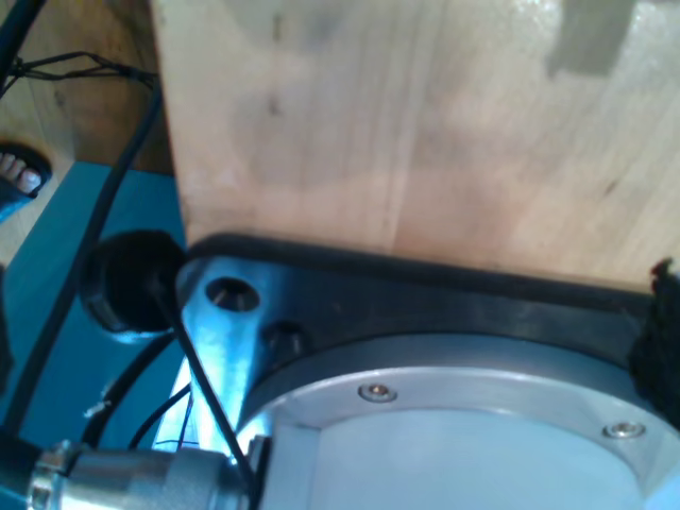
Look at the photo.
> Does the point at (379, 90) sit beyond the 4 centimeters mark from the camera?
yep
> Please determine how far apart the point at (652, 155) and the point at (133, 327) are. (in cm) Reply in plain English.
The actual distance between the point at (652, 155) and the point at (133, 327) is close to 10.9 centimeters.
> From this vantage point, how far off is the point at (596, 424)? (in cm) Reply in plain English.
The depth of the point at (596, 424) is 14.2 centimeters.
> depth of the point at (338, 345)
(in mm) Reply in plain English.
The estimated depth of the point at (338, 345) from the camera is 140 millimeters.
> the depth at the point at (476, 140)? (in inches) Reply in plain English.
The point at (476, 140) has a depth from the camera of 4.3 inches.
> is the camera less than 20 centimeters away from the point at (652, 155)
yep
